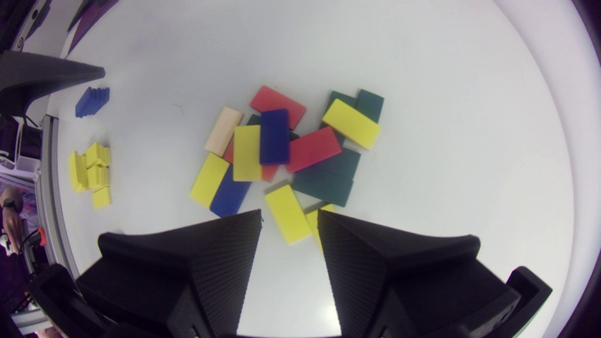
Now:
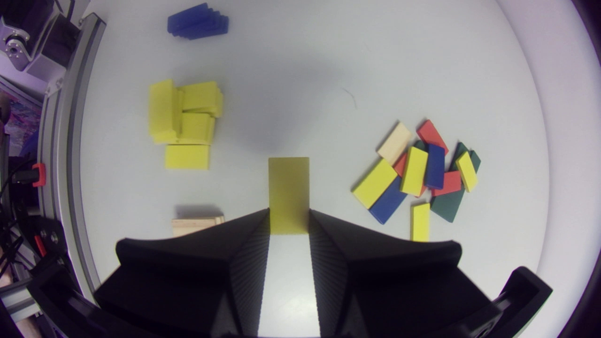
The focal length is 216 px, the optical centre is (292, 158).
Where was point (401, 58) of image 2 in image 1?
[230, 41]
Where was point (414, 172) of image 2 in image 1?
[244, 154]
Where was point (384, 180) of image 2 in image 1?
[217, 173]
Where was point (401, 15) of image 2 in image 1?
out of view
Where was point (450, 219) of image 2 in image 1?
[340, 199]
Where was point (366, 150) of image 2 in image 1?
[198, 150]
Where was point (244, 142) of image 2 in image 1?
[123, 177]
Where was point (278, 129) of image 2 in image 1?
[137, 160]
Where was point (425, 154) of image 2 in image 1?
[257, 128]
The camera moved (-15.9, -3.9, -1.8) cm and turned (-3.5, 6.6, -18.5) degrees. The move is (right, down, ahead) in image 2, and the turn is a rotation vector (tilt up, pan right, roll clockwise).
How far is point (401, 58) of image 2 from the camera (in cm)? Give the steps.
Same point in image 1: (230, 41)
Lens distortion: too large to triangulate
Estimated depth ≈ 19.3 cm
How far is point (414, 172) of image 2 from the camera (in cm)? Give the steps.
Same point in image 1: (244, 154)
Lens distortion: too large to triangulate
Estimated depth ≈ 17.2 cm
